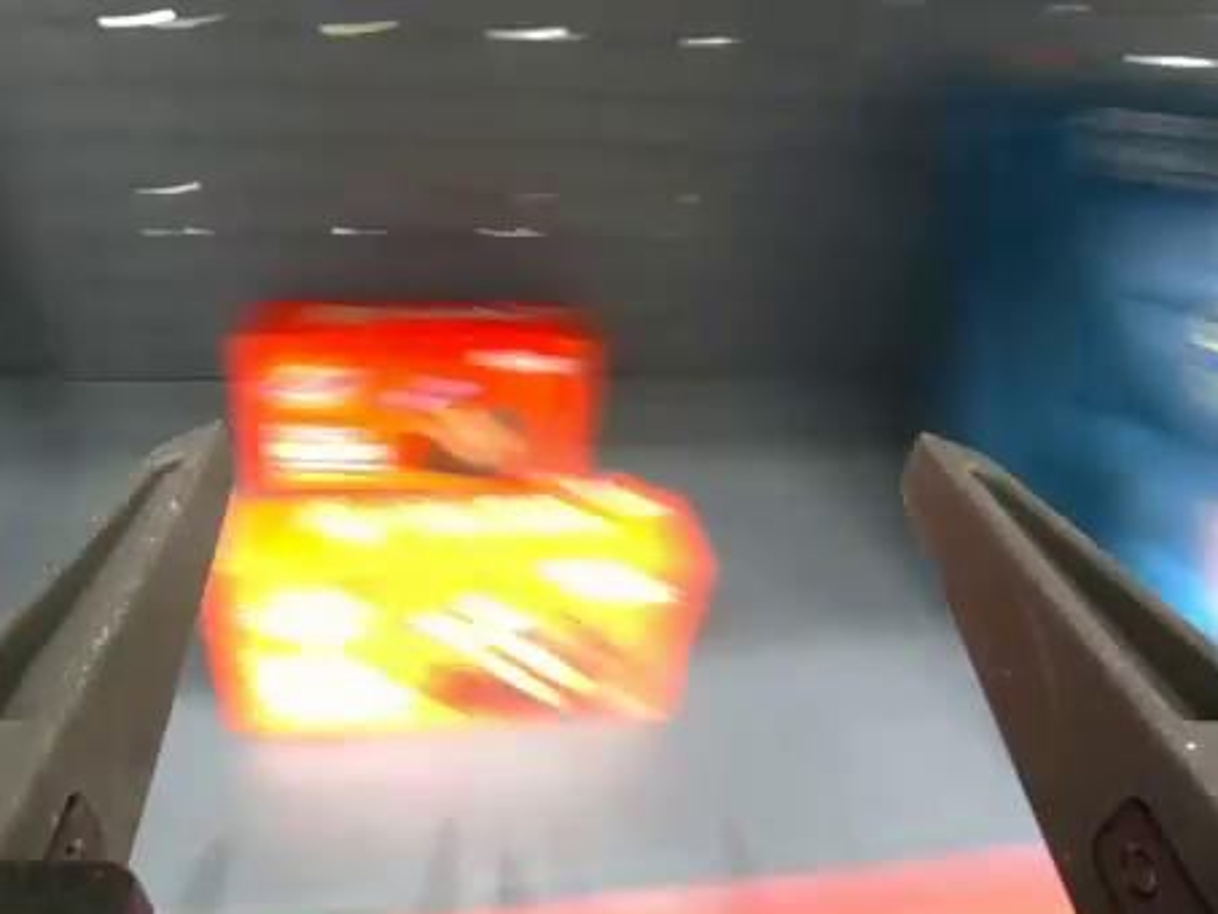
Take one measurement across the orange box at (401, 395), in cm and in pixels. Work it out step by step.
Physical span ~ 22.2 cm
Edges: (230, 398), (599, 392)
Apparent span = sqrt((599 - 230)**2 + (398 - 392)**2) = 369 px
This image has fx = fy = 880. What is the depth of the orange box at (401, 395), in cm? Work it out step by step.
Distance from the camera = focal length * physical span / apparent span = 880 * 22.2 / 369 = 52.9 cm
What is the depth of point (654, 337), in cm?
56.6
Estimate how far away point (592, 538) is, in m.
0.38
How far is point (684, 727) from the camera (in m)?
0.41
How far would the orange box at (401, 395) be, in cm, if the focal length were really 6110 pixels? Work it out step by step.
Distance from the camera = focal length * physical span / apparent span = 6110 * 22.2 / 369 = 367.6 cm
